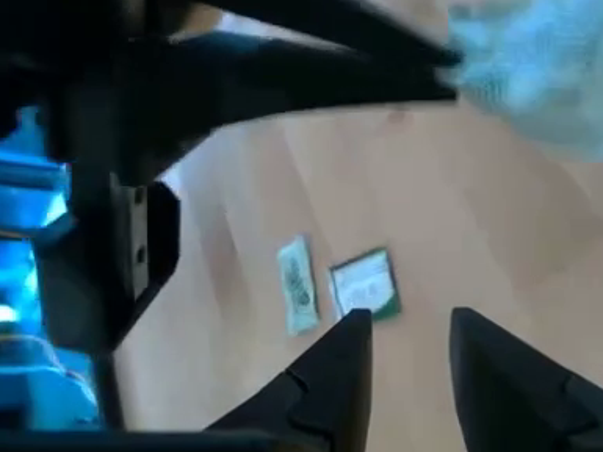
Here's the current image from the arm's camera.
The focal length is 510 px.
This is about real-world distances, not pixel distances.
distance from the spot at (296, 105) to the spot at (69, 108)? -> roughly 5.2 cm
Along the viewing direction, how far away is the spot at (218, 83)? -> roughly 12.3 cm
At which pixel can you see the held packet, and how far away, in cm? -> (572, 57), 9.3 cm
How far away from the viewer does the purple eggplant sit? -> purple eggplant not visible
